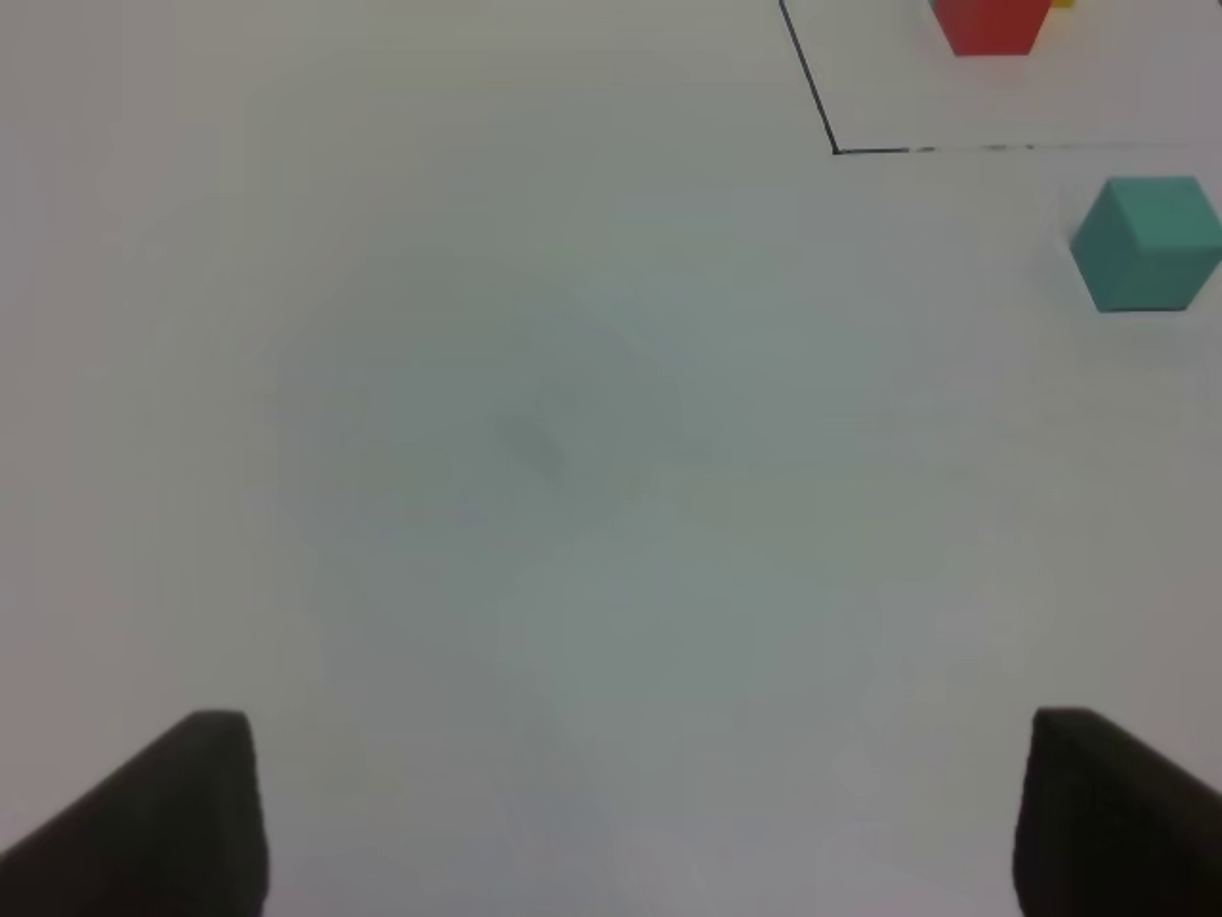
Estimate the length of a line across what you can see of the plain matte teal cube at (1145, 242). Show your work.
Real size ≈ 5.1 cm
Endpoints: (1145, 178), (1145, 310)
Size in the image = 310 − 178 = 132 px
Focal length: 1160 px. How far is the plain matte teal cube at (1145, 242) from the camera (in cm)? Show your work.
Distance from the camera = focal length × real size ÷ size in the image = 1160 × 5.1 ÷ 132 = 44.8 cm
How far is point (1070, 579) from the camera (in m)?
0.394
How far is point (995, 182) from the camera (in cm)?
50.9
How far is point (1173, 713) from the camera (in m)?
0.367
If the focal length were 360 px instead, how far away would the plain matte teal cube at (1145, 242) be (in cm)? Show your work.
Distance from the camera = focal length × real size ÷ size in the image = 360 × 5.1 ÷ 132 = 13.9 cm
